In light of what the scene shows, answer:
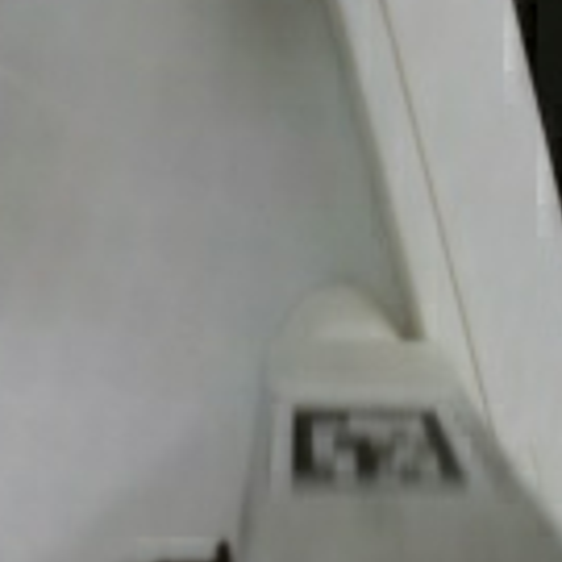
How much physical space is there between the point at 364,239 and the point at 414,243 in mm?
27

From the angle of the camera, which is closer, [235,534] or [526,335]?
[526,335]

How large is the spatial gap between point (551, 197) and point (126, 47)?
0.086 m

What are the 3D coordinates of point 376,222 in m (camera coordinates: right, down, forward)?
(0.021, -0.007, 0.141)

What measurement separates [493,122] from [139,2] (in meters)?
0.073

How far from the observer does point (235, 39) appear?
0.138 metres

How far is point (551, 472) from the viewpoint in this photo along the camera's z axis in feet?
0.391

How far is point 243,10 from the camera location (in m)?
0.138

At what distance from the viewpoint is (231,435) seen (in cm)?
14.6

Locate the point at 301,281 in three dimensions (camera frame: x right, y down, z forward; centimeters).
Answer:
(0.5, 0.0, 14.3)

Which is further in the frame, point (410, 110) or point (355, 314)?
point (355, 314)

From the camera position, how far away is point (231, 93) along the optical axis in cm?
13.9

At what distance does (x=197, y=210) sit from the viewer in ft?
0.465

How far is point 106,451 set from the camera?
14.7 cm

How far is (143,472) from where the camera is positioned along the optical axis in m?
0.147

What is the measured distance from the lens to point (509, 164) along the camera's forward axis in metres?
0.114

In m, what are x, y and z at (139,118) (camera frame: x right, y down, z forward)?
(-0.029, -0.019, 0.140)

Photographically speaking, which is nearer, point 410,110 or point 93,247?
point 410,110

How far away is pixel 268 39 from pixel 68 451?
0.066m

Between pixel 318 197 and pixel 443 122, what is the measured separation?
3.5 centimetres

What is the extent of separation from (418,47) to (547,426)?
1.82 inches
